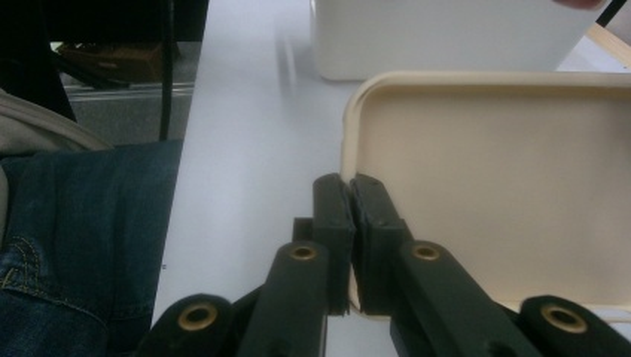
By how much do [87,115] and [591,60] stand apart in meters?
1.357

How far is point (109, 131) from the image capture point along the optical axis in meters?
1.088

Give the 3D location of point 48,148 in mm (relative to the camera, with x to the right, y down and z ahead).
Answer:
(-276, -31, 332)

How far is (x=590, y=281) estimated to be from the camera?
9.8 centimetres

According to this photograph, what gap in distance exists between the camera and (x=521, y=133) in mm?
96

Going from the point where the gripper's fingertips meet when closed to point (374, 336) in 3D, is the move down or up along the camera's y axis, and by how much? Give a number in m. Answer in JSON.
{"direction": "down", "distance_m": 0.082}

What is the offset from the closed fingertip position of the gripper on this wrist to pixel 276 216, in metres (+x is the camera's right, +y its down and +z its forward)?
(-0.036, 0.020, 0.114)

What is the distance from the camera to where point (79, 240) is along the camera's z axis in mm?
253

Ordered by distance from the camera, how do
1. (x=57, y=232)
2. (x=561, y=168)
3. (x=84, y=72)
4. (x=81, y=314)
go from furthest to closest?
1. (x=84, y=72)
2. (x=57, y=232)
3. (x=81, y=314)
4. (x=561, y=168)

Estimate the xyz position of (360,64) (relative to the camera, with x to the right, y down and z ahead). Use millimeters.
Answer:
(44, -108, 308)

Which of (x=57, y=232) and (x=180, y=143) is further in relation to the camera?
(x=180, y=143)

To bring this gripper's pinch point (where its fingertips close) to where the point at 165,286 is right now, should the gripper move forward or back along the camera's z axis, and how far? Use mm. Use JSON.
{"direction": "forward", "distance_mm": 77}

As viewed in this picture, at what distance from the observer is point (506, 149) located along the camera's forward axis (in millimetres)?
96

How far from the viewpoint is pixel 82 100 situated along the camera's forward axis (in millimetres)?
1173

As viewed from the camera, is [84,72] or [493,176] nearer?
[493,176]

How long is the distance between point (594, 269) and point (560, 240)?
14mm

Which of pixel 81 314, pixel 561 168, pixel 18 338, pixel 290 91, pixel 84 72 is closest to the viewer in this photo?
pixel 561 168

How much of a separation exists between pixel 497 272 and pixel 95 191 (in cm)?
30.0

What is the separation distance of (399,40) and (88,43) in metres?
1.344

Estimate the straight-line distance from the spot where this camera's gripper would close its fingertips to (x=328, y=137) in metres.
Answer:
0.170

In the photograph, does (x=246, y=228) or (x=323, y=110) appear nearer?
(x=246, y=228)

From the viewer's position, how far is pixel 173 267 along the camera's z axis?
198mm

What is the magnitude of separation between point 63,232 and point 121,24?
1.141m

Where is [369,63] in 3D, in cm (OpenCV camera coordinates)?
(5.2, -11.0, 30.8)

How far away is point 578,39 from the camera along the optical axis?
310 mm

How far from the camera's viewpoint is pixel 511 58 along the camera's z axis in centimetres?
32.0

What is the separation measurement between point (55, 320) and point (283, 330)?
0.779 feet
